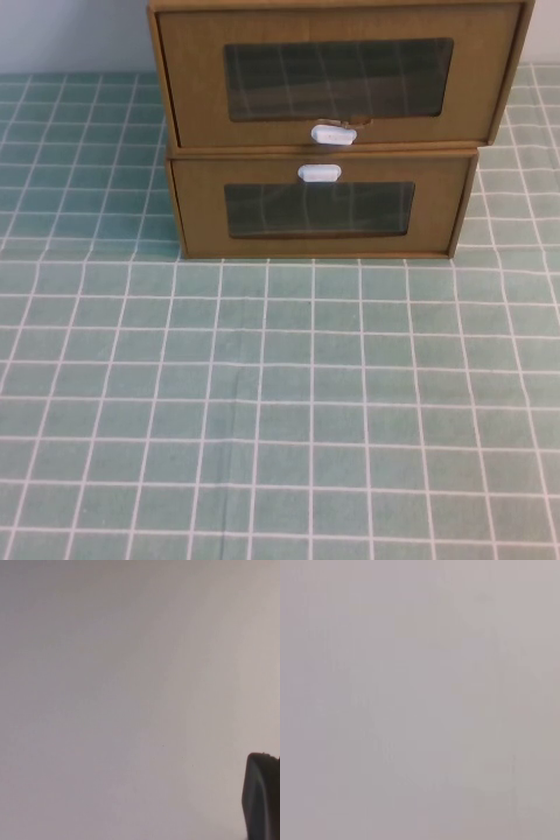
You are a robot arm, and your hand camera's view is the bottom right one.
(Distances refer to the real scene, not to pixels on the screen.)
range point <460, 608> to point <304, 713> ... 179 mm.
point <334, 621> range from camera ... 831 mm.
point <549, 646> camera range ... 787 mm.
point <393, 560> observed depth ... 824 mm.
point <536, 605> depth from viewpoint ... 793 mm.
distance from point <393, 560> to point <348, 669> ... 112 mm.
